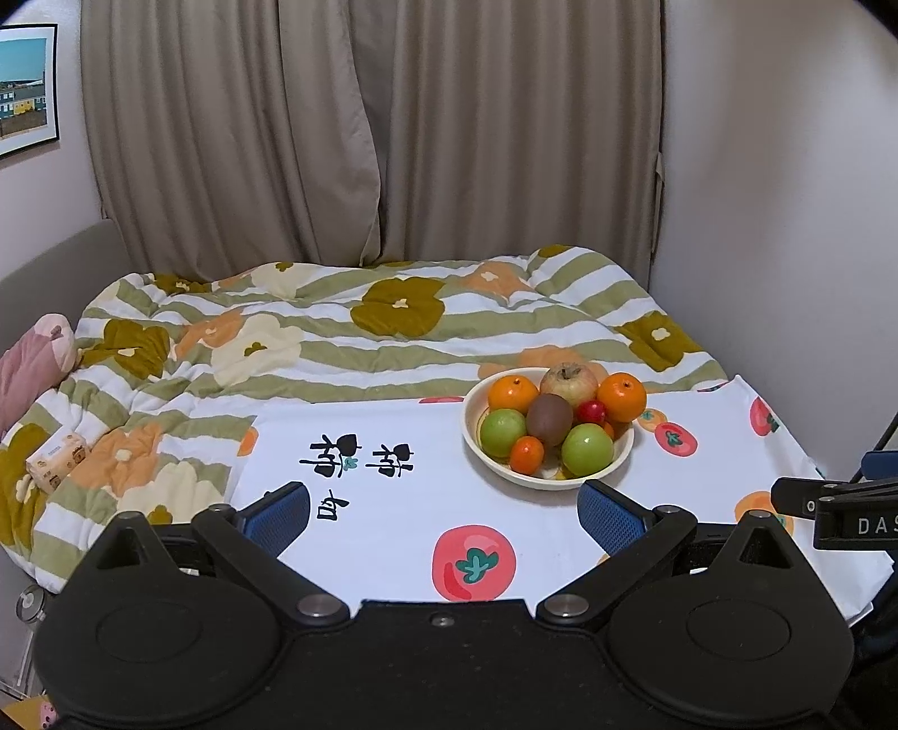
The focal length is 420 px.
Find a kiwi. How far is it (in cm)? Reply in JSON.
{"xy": [550, 414], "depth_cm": 41.7}
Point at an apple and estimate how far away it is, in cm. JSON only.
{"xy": [572, 381], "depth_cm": 45.9}
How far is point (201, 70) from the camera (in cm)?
91.8
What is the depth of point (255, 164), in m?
1.162
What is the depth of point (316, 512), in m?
0.399
